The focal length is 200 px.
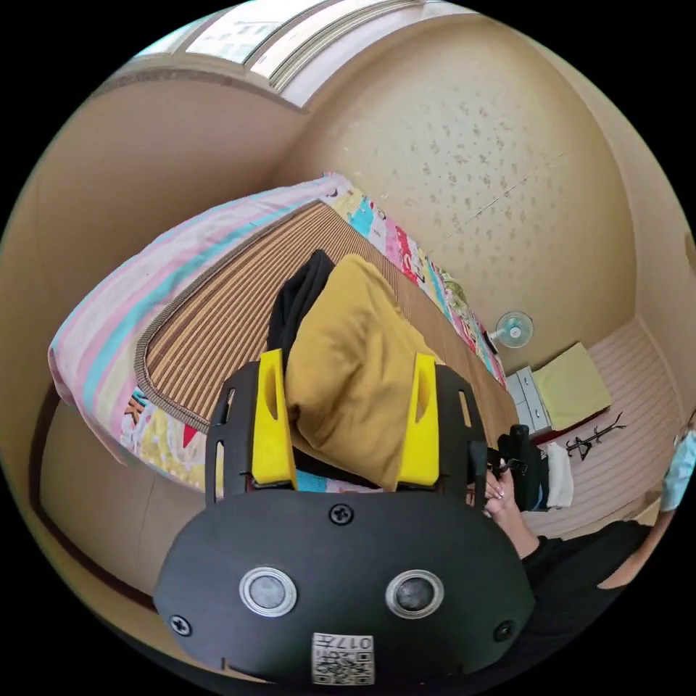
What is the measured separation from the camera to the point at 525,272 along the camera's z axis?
61.89 inches

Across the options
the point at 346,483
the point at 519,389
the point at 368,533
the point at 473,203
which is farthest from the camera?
the point at 519,389

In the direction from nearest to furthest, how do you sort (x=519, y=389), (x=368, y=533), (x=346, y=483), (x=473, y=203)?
1. (x=368, y=533)
2. (x=346, y=483)
3. (x=473, y=203)
4. (x=519, y=389)

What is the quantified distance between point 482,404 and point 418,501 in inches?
49.24

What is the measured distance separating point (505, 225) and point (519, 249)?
306mm

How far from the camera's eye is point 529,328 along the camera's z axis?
5.324 ft

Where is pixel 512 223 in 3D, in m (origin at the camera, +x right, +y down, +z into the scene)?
(1.442, -1.184, 1.268)

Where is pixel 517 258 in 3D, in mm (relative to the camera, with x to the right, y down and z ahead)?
(1631, -954, 1492)

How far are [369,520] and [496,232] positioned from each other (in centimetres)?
219.3

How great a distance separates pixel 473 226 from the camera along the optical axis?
1.406 meters

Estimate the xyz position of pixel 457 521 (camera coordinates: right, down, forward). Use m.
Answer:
(0.030, 0.048, 0.042)

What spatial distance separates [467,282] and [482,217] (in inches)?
26.73

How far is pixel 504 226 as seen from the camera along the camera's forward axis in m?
1.316

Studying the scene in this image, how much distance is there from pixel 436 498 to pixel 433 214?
1964 millimetres

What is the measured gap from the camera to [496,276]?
1.698m

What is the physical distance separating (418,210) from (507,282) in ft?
3.920

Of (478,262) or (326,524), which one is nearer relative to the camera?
(326,524)

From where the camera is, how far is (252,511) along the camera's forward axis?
0.044 meters

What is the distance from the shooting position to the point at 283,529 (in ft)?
0.135

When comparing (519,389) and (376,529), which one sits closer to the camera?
(376,529)

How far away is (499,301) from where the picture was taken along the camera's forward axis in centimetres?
189.2

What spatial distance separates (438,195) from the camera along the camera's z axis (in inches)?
50.75
